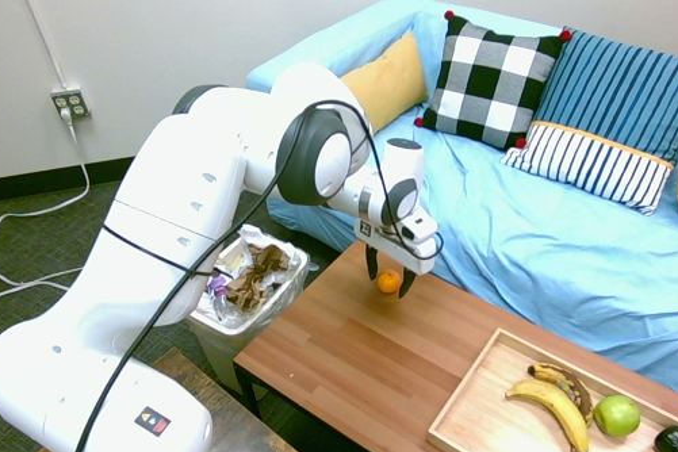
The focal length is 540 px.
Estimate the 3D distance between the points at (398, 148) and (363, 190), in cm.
10.5
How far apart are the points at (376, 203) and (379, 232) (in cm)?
20.1
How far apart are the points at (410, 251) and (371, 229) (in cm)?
10.8
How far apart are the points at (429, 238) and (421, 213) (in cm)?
5.4
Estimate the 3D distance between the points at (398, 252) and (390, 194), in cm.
20.8
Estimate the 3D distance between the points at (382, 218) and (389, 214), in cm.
1.5
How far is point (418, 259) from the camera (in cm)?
108.8
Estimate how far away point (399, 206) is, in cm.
95.2
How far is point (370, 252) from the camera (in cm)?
121.0
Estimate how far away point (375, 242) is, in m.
1.169
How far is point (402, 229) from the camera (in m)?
1.063
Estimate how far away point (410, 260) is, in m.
1.111
